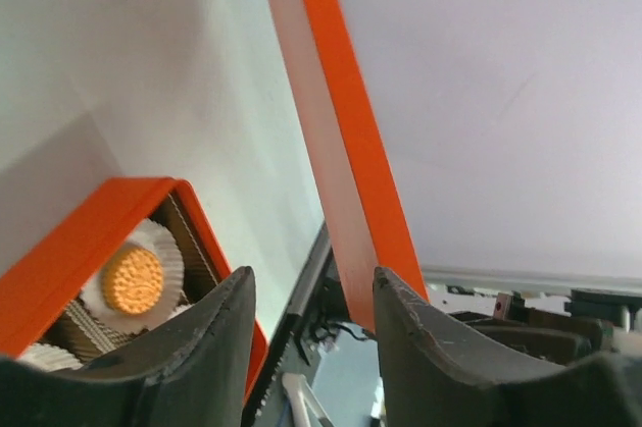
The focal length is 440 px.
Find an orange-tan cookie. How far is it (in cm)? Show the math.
Location: (133, 281)
Edge pixels: (132, 246), (132, 314)
Apparent size = 314 - 246 = 68 px
Actual size ~ 4.9 cm
Distance from the camera = focal length * actual size / apparent size = 440 * 4.9 / 68 = 31.7 cm
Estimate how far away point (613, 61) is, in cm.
62.1
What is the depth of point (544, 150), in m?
0.740
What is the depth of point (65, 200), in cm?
27.6
